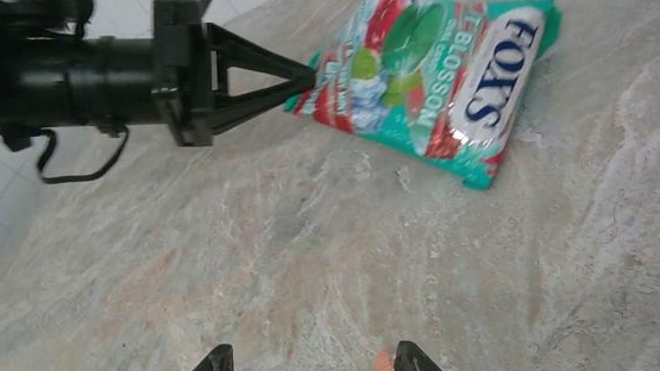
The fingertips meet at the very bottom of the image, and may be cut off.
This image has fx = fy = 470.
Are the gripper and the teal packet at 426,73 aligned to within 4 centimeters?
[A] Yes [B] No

B

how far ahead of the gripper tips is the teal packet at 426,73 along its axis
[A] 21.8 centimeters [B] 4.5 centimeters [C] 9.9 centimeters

A

